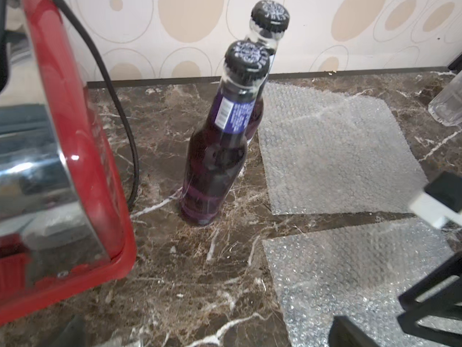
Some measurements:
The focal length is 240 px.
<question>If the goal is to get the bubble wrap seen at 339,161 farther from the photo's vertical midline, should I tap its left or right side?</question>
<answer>left</answer>
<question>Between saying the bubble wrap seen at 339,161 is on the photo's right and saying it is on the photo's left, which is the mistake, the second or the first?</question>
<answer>the second</answer>
